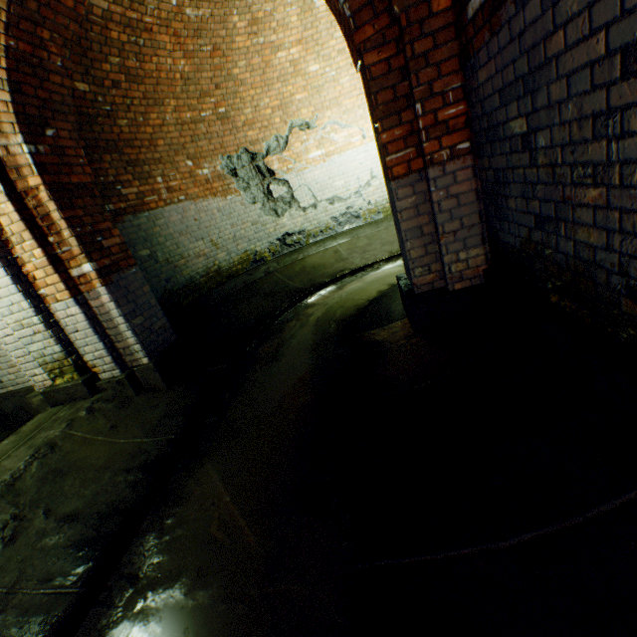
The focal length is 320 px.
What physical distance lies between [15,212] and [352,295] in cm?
435

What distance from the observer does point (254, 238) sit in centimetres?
705

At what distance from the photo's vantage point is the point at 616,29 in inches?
43.0

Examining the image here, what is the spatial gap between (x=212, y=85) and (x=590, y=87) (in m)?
6.22

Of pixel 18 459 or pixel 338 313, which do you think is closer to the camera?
pixel 18 459

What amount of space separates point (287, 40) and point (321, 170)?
2330mm

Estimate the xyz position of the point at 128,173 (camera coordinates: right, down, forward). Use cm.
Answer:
(-297, -227, 499)

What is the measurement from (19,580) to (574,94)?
4085mm

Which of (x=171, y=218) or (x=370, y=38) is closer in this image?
(x=370, y=38)

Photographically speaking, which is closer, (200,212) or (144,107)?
(144,107)

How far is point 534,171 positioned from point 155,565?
3.34m

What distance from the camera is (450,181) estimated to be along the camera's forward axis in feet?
8.57

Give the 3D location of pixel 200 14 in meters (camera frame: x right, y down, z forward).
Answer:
(-1.75, -4.52, 4.74)

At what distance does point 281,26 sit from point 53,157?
4567 mm

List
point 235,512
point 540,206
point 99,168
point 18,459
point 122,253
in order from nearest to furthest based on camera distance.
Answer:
point 540,206 → point 235,512 → point 18,459 → point 122,253 → point 99,168

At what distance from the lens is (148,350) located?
3900mm

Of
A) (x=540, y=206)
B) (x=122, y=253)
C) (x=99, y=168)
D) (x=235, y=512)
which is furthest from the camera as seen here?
(x=99, y=168)

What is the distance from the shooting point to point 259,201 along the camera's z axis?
22.9 ft

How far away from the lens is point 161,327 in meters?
4.22

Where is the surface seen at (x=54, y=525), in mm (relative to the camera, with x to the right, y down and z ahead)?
(-1992, 1557, 2400)

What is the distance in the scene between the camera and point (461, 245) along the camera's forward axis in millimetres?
2807

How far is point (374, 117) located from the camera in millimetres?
2750

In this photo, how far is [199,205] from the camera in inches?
241
